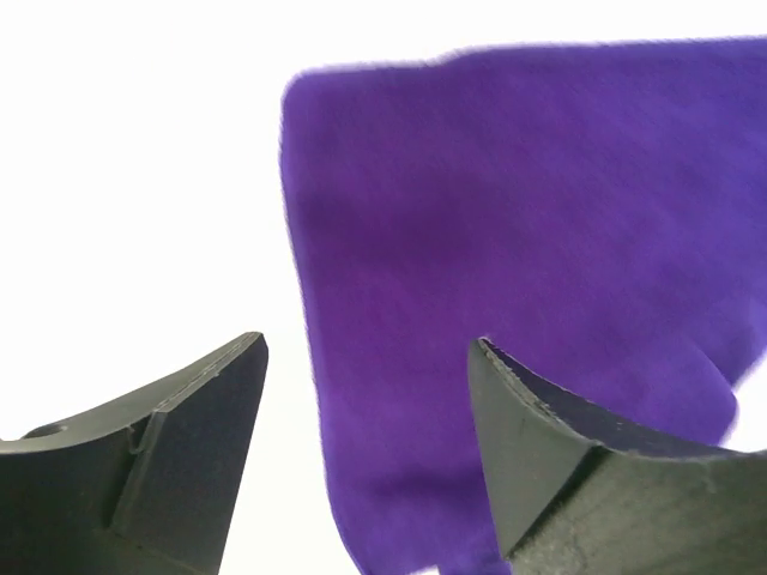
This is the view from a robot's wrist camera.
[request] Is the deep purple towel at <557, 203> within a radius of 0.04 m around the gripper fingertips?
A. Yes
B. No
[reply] B.
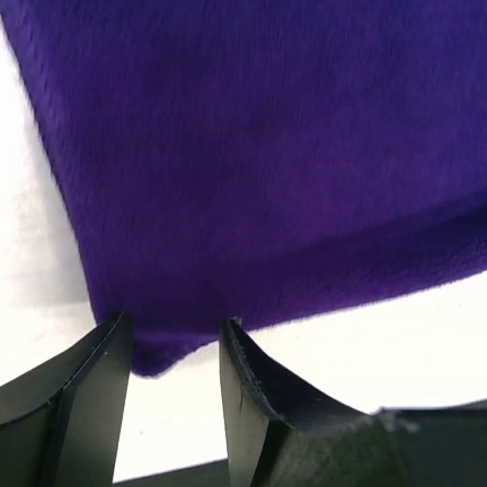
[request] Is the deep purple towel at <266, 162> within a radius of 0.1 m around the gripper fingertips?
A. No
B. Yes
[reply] B.
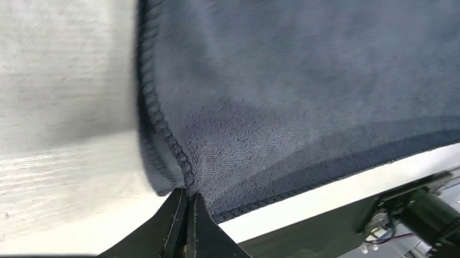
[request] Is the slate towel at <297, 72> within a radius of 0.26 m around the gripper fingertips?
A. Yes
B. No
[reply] A.
